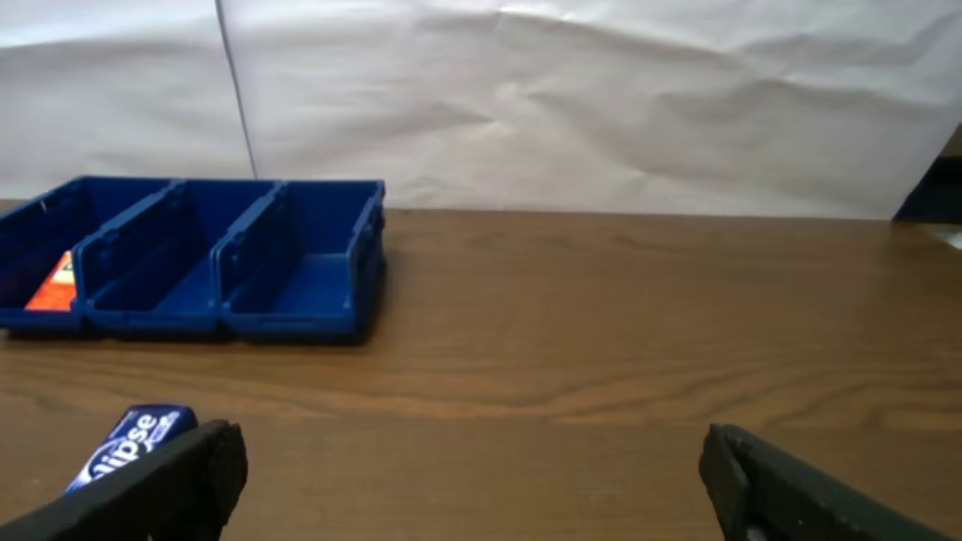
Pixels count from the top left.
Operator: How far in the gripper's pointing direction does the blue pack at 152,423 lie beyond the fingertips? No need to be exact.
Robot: Roughly 0.13 meters.
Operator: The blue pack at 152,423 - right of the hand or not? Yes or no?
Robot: No.
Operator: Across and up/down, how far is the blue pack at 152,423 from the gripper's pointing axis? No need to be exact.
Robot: Left by 0.19 meters / down by 0.14 meters.
